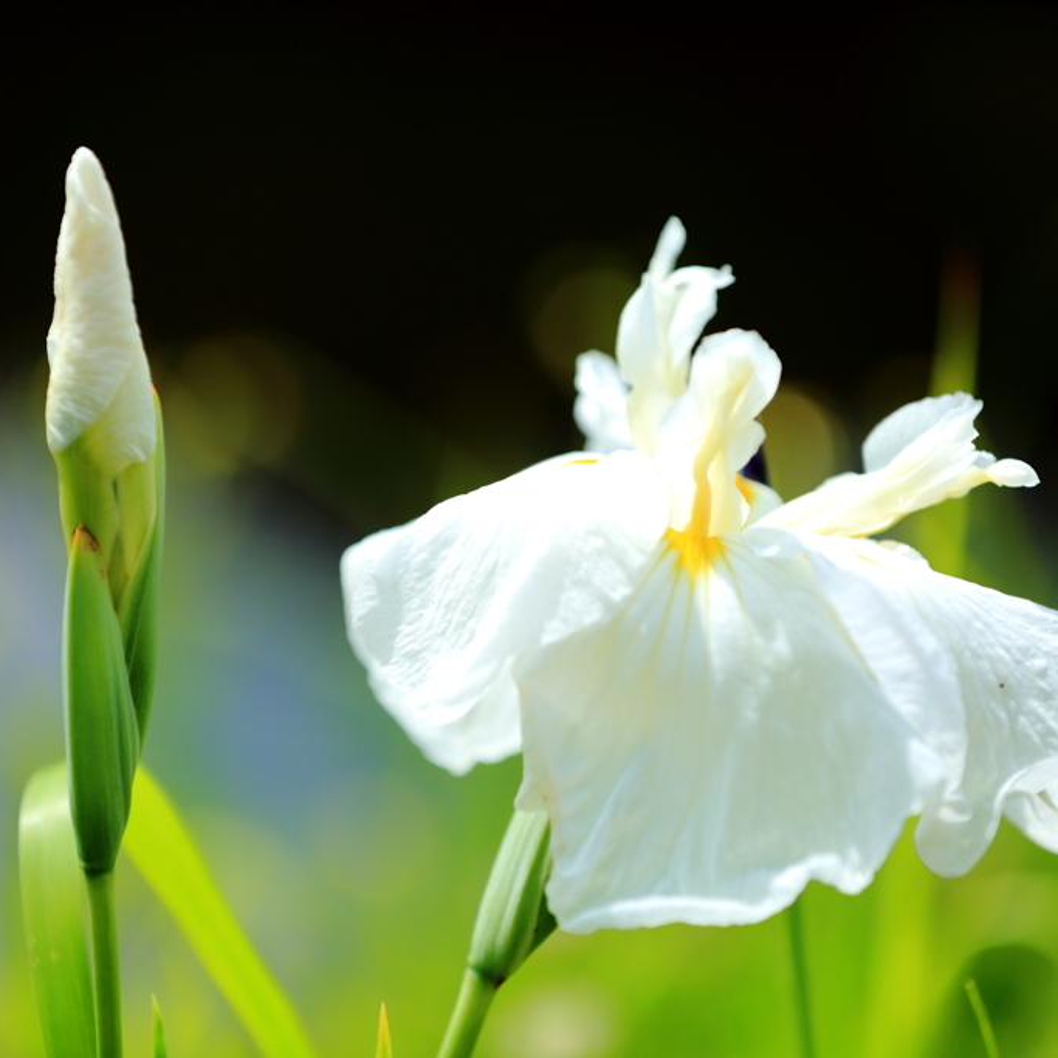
Measured point to point, the white petal at [713, 750] and the green leaf at [143, 575] are 10 centimetres apart.
The physical length of the green bud sheath at [95, 711] comes to roughly 6 centimetres.
In reality, the white petal at [713, 750] is 6 centimetres wide.
The real width of the green bud sheath at [95, 711] is roughly 1 centimetre.
